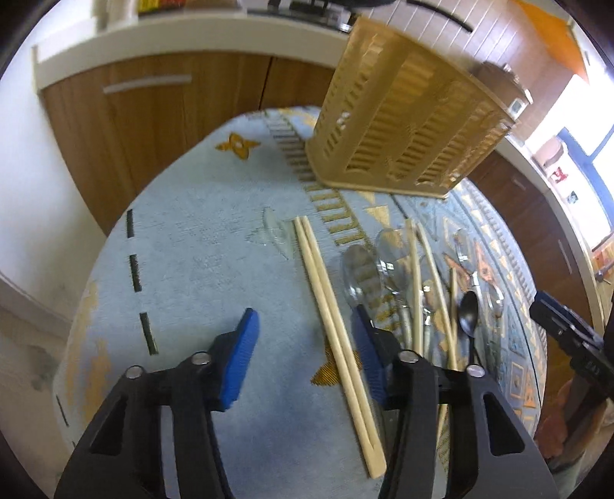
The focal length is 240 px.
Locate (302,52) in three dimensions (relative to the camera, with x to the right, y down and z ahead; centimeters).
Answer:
(-0.5, -25.3, 21.4)

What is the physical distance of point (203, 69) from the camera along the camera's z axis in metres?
0.214

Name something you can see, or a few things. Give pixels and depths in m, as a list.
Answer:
- metal spoon (358,268): 0.172 m
- yellow slotted basket (406,127): 0.150 m

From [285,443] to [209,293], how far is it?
0.101m

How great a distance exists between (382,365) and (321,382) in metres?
0.065

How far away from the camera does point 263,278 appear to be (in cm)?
14.8

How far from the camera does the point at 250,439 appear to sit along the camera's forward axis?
0.099m

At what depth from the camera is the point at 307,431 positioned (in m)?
0.110

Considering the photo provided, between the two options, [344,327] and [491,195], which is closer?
[344,327]

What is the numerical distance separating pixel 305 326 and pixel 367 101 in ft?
0.497

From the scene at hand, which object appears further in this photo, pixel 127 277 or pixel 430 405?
pixel 127 277

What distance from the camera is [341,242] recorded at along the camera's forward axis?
17.9 centimetres

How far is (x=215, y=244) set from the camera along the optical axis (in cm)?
14.9

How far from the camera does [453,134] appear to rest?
6.19 inches

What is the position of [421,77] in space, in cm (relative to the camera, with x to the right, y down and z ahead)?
(7.4, -11.5, 10.7)

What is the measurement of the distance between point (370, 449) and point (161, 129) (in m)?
0.452

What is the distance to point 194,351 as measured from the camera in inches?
4.52
